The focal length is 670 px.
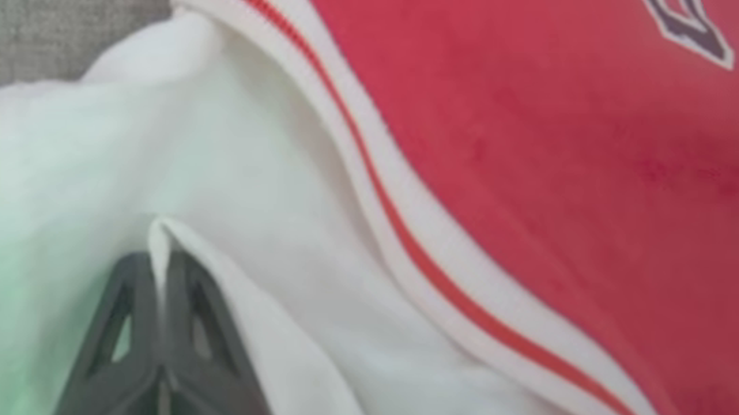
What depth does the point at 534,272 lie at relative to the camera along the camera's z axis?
11.9cm

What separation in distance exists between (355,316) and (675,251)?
0.239ft

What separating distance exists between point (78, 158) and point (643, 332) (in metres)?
0.10

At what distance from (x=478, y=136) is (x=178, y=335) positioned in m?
0.07

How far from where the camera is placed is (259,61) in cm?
10.0

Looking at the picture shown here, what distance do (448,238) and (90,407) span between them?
0.06 metres

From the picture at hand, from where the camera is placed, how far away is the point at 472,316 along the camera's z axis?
0.357ft

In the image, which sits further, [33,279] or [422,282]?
[422,282]

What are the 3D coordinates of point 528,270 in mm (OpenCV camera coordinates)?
(24, 10, 119)

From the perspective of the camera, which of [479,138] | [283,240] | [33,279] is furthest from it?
[479,138]

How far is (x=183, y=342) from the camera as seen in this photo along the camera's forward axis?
7.6 centimetres

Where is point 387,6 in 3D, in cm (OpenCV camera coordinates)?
(0.3, -3.4, 11.5)

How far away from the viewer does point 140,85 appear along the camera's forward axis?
0.283 feet

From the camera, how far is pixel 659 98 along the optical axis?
5.69 inches

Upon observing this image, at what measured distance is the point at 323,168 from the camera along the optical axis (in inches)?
4.14

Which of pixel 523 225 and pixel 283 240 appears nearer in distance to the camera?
pixel 283 240

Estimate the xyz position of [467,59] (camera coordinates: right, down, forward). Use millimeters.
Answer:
(16, -26, 123)

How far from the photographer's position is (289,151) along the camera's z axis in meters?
0.10

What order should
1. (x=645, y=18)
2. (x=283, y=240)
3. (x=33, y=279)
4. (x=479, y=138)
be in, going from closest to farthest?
(x=33, y=279)
(x=283, y=240)
(x=479, y=138)
(x=645, y=18)

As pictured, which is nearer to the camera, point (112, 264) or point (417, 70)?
point (112, 264)

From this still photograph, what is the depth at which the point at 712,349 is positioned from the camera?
146 millimetres

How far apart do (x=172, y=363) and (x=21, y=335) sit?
2.5cm
